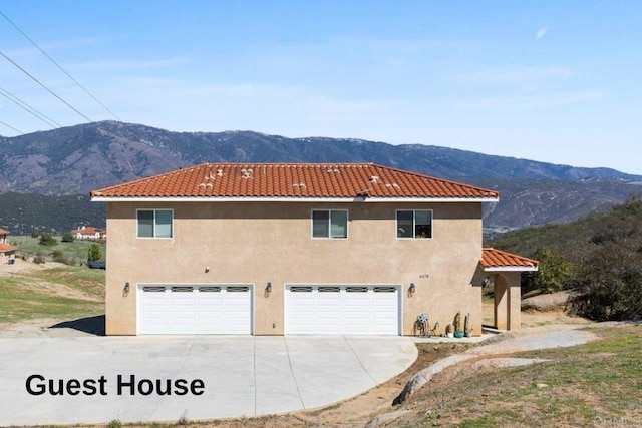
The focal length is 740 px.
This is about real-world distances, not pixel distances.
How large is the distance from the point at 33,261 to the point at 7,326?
1768 inches

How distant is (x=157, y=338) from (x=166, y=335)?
0.53 metres

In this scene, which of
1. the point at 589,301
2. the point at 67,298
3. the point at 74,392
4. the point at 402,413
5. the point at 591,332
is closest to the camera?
the point at 402,413

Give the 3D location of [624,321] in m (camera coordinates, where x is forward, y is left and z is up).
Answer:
(29.09, -11.93, -4.22)

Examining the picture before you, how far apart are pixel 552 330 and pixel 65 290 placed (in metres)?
34.2

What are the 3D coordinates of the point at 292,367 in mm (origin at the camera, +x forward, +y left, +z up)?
(21141, 816, -4383)

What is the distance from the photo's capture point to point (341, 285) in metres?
26.3

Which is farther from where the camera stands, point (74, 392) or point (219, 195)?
point (219, 195)

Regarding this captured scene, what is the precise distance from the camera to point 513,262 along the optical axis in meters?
26.5

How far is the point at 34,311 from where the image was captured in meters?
33.4

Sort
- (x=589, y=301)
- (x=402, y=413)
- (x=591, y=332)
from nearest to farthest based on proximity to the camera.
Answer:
1. (x=402, y=413)
2. (x=591, y=332)
3. (x=589, y=301)

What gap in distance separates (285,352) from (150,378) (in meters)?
5.11

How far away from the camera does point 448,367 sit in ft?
59.8

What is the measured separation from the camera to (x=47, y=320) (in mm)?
29859

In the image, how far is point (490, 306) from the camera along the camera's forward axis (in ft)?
114

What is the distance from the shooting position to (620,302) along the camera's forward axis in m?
31.0

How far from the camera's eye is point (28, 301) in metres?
38.4

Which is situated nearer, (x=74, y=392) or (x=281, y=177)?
(x=74, y=392)

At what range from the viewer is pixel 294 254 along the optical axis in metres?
26.2

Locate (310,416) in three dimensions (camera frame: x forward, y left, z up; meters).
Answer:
(16.33, 0.23, -4.47)

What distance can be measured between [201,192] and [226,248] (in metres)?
2.13

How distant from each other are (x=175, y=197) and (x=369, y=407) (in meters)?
11.7
